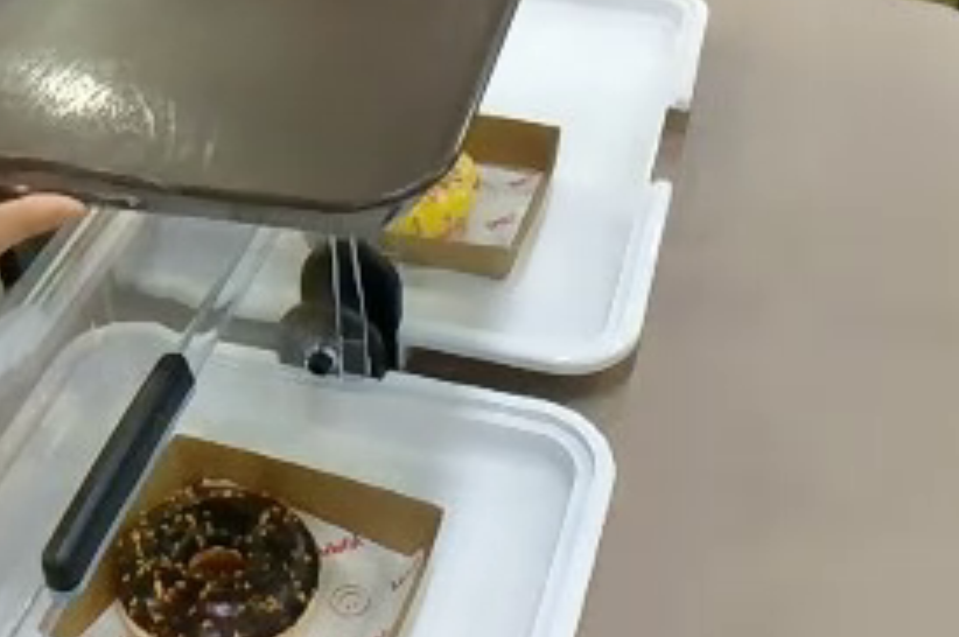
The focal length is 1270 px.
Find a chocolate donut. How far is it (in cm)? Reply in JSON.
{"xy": [218, 572], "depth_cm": 56.2}
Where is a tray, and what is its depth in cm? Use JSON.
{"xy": [239, 64], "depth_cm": 49.3}
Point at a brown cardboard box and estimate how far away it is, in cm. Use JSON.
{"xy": [365, 509], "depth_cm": 59.5}
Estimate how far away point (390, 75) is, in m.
0.479
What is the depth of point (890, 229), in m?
0.758
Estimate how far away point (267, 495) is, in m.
0.607
